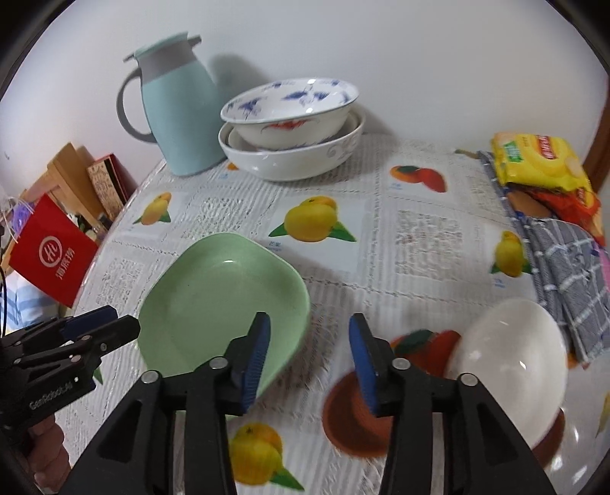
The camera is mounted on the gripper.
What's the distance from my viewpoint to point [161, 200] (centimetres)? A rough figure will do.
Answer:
31 centimetres
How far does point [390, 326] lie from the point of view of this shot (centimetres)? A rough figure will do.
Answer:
19 centimetres
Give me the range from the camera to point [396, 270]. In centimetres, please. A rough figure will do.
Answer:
21 centimetres
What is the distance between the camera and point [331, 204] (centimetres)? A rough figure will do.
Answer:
25 centimetres
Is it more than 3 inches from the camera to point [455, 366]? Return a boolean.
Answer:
True
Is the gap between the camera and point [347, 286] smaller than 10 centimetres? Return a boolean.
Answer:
False
